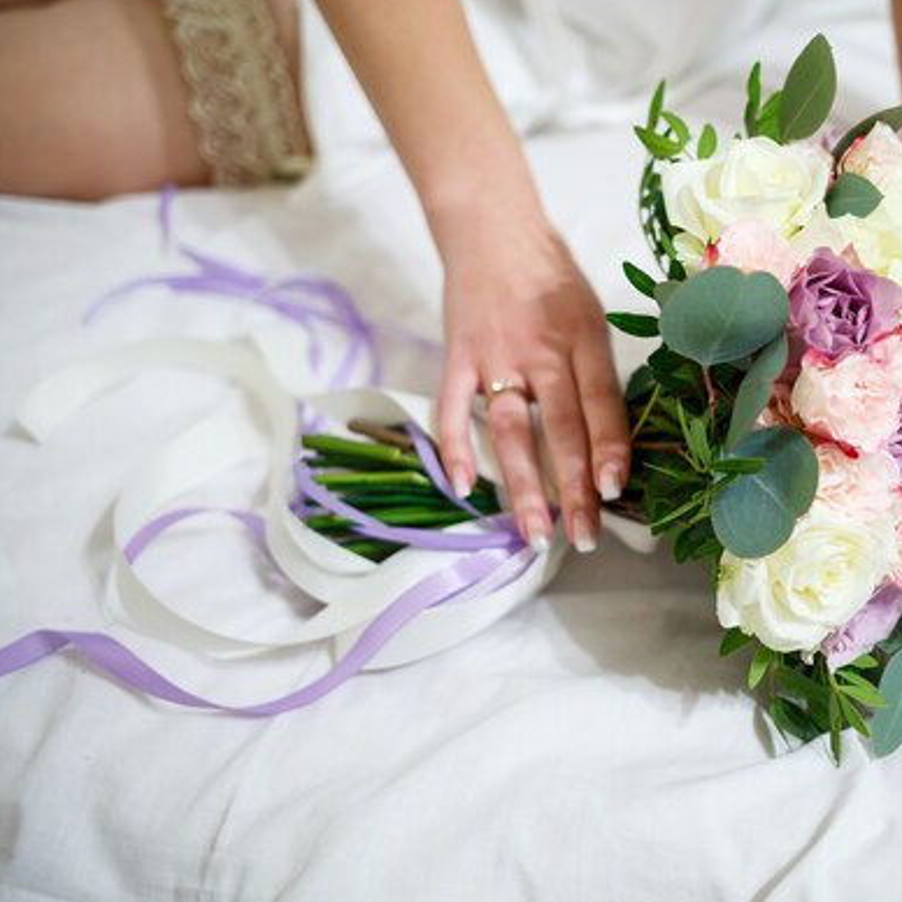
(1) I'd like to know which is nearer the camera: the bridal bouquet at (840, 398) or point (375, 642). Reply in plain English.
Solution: When the bridal bouquet at (840, 398) and point (375, 642) are compared by distance to the camera, the closer is the bridal bouquet at (840, 398).
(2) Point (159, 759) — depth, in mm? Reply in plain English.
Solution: The camera is separated from point (159, 759) by 739 mm.
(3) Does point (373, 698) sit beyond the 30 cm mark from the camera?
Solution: Yep.
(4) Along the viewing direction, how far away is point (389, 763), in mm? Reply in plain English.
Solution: The estimated depth of point (389, 763) from the camera is 729 mm.
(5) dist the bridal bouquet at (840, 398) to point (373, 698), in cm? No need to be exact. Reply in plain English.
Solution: As the crow flies, the bridal bouquet at (840, 398) to point (373, 698) is 33 cm.
